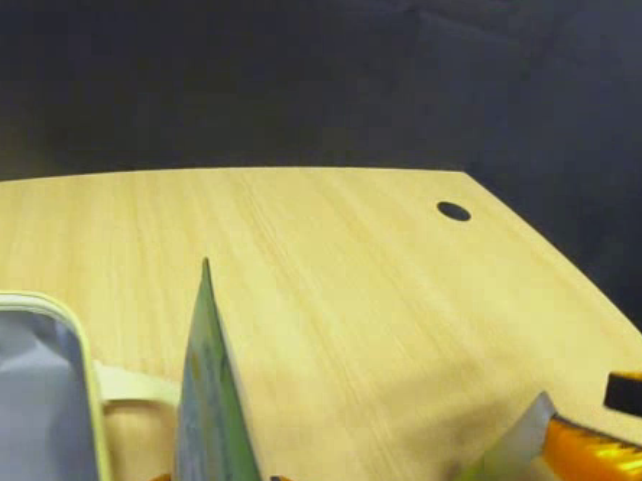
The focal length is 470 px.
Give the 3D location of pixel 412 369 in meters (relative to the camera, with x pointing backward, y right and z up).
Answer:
(-0.416, 0.090, -0.134)

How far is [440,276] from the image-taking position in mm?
557

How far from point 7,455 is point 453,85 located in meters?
0.770

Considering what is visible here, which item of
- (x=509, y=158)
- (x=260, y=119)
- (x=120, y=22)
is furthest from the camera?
(x=509, y=158)

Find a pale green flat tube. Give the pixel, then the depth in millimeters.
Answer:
(216, 449), 100 millimeters

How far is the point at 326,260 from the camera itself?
533mm

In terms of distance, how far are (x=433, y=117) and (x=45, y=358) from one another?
0.664 metres

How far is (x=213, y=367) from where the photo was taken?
0.387 feet

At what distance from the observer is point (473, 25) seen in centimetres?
61.2

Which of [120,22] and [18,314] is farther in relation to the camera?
[120,22]

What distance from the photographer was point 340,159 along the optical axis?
2.343 ft

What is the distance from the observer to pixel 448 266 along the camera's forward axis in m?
0.580

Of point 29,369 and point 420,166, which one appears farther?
point 420,166

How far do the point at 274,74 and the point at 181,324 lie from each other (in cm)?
38.0

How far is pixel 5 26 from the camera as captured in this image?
0.383 m

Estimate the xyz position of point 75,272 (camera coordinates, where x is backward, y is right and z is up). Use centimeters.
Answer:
(-42.5, -25.0, -3.4)

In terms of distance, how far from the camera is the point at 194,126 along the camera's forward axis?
584 millimetres

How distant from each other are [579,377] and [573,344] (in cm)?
6.0

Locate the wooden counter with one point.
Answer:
[304,249]
